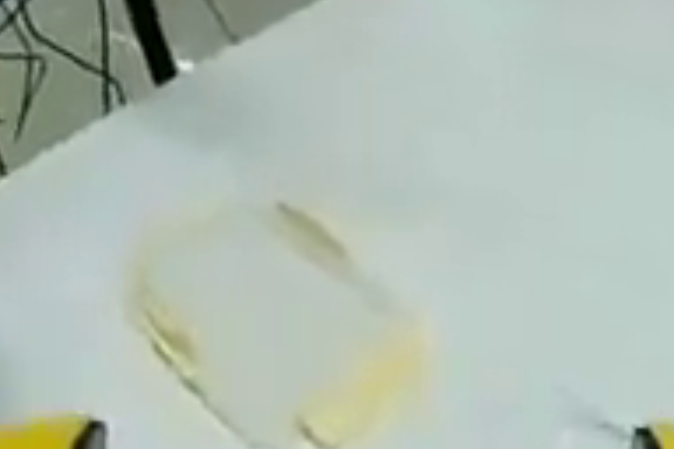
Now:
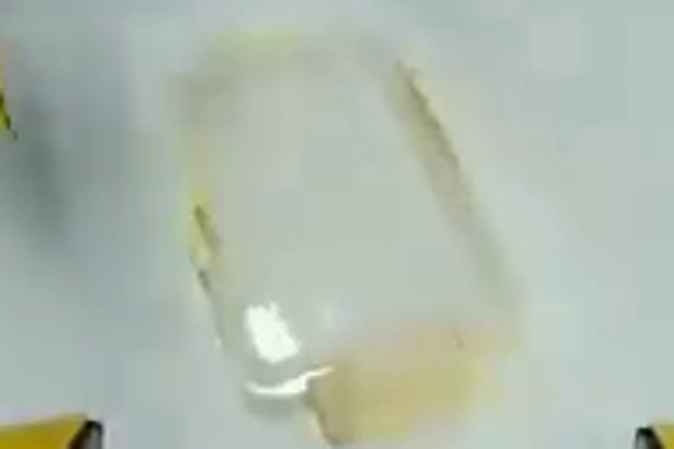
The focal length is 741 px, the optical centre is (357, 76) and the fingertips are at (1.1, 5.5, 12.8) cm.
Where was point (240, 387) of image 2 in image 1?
[241, 440]
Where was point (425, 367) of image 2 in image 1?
[364, 380]
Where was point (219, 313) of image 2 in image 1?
[209, 401]
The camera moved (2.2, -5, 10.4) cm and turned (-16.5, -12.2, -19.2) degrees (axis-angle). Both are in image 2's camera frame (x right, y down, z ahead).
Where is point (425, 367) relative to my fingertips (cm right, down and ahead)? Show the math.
Match in image 1: (364, 380)
Lens distortion: noticeable, but triangulation still works here
Corrected for the turn = (364, 380) rotated by (16.5, 12.2, 19.2) degrees = (455, 168)
Parallax in y = 168 - 367 = -199 px
Pixels from centre = 168 - 76 = 92 px
Depth = (focal length · move down - pixels from centre · move ahead) / parallax = (741 · (-5) - 92 · 10.4) / (-199) = (-3705 - 956.8) / (-199) = -4661.8 / (-199) = 23.4 cm
Right of the camera ≈ 2.3 cm
Down from the camera ≈ 9.7 cm
From the fingertips = (right, down, depth) - fingertips = (2.3, 9.7, 23.4) - (1.1, 5.5, 12.8) = (1.2, 4.2, 10.6) cm
Between the fingers? no
